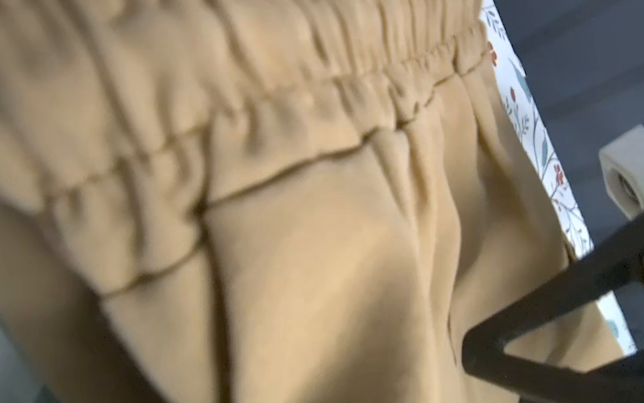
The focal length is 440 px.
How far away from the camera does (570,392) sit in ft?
0.370

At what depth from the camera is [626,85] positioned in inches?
12.61

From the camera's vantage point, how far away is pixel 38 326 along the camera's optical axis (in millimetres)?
89

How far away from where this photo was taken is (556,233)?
213mm

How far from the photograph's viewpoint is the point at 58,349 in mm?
89

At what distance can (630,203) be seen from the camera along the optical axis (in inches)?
7.27

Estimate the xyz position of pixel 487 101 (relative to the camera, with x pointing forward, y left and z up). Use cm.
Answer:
(20.5, -7.9, 4.3)

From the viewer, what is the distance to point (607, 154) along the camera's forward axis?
0.182m

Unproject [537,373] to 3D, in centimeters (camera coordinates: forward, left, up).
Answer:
(12.3, -6.6, -4.9)

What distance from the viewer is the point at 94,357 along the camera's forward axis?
0.091 meters

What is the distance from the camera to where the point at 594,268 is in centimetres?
12.6

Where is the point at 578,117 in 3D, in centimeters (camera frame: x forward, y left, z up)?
(34.8, -21.1, 6.3)
